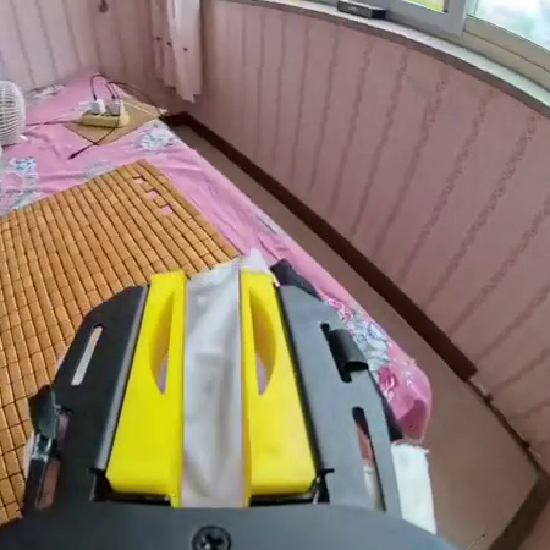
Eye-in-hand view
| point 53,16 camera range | 1076 millimeters. |
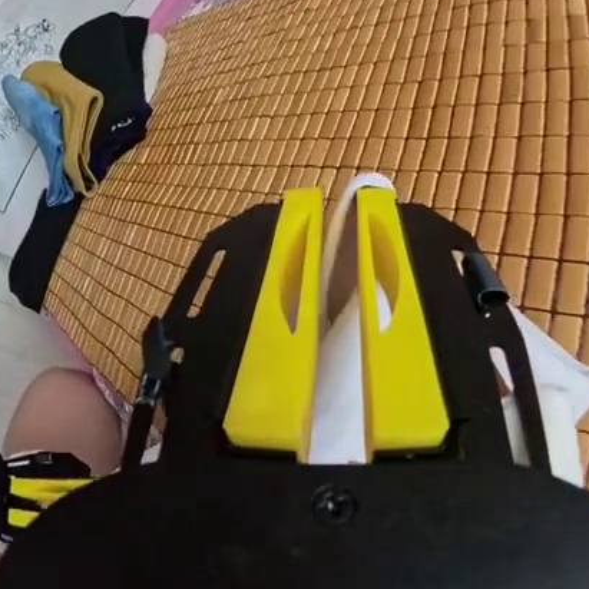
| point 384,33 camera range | 466 millimeters. |
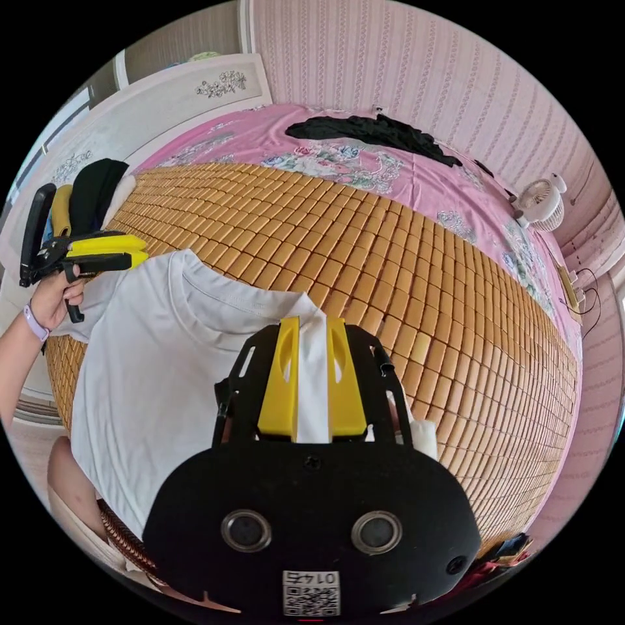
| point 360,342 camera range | 94 millimeters. |
